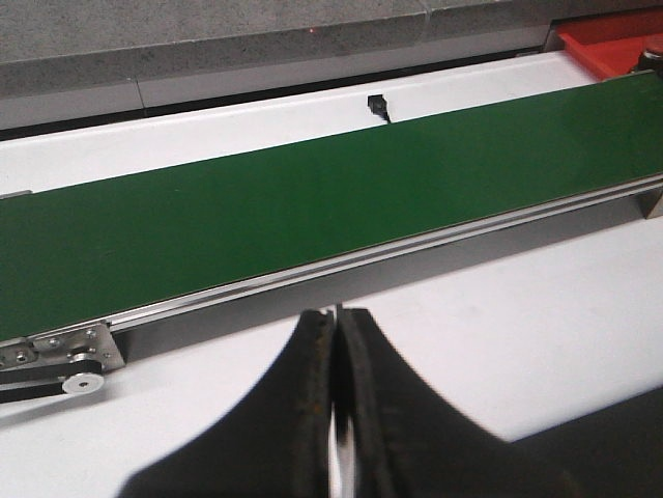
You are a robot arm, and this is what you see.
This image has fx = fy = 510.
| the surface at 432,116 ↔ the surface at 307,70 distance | 20.7 centimetres |
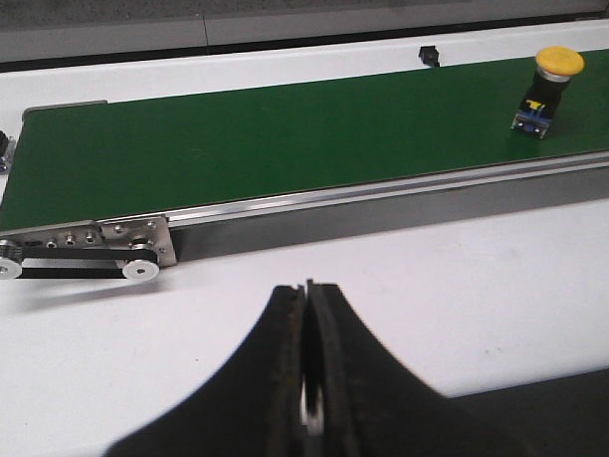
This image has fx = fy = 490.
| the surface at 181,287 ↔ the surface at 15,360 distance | 13.3 centimetres |
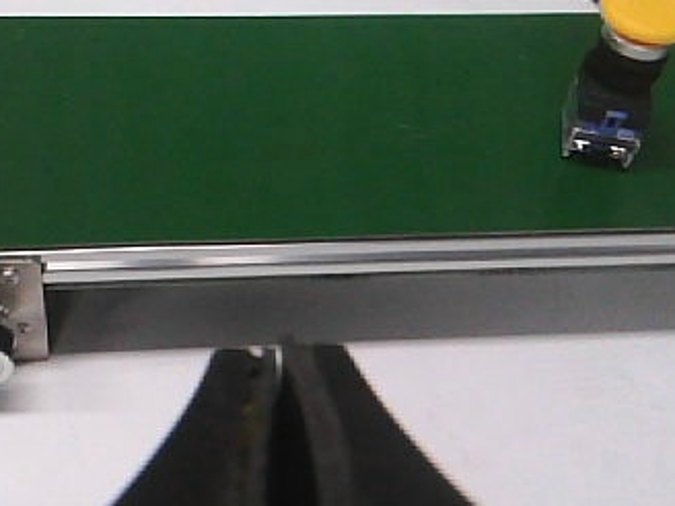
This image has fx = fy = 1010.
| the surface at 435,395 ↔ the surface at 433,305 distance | 5.0 centimetres |
